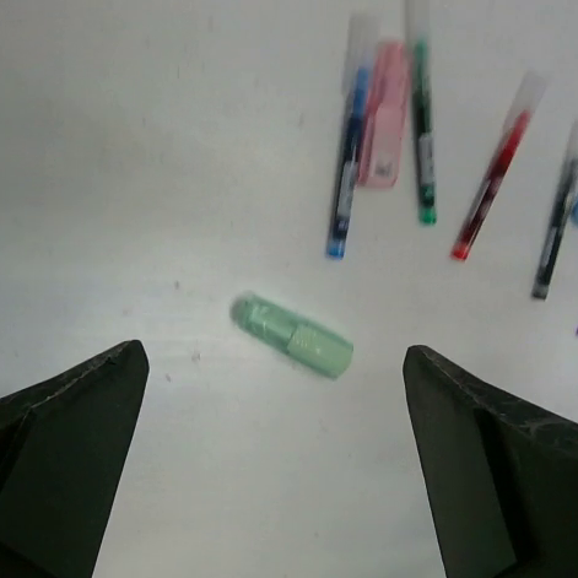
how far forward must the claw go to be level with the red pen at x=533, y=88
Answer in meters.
0.25 meters
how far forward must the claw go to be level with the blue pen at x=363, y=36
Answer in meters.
0.22 meters
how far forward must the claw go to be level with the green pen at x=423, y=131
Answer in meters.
0.20 meters
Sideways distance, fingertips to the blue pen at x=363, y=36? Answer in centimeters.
right: 5 centimeters
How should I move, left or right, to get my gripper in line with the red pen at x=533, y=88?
right
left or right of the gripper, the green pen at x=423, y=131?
right
